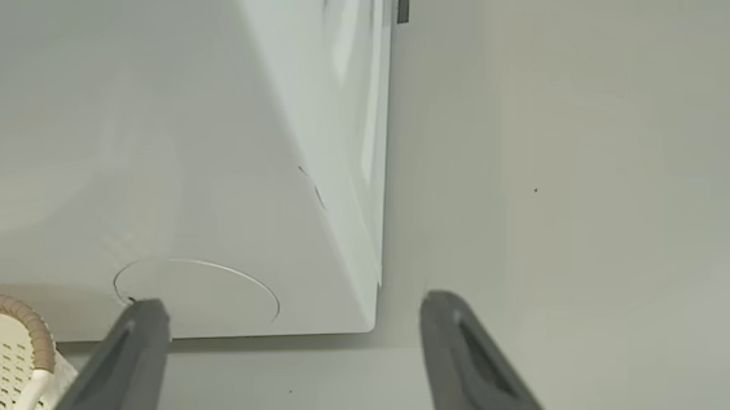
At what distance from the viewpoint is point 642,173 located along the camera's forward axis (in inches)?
18.02

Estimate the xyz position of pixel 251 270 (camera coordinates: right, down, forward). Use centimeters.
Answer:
(-6.2, 3.6, 33.5)

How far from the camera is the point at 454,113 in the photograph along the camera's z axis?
52.5 centimetres

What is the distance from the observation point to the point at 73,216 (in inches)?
11.98

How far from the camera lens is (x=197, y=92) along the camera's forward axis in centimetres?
23.5

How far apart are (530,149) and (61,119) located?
343 mm

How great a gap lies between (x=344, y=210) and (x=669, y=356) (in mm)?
208

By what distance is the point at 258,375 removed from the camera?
0.415 m

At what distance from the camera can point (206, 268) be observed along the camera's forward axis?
0.336 metres

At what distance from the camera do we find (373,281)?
1.282ft

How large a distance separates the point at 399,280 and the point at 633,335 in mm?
147

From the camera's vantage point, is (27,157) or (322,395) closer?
(27,157)

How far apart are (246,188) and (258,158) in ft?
0.070

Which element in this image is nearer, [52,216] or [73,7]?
[73,7]

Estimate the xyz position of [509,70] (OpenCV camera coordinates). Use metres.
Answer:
(0.116, -0.110, 0.541)

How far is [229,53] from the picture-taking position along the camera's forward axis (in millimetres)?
220

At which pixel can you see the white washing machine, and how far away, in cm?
(89,66), 22.7 cm

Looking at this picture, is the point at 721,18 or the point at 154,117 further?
the point at 721,18
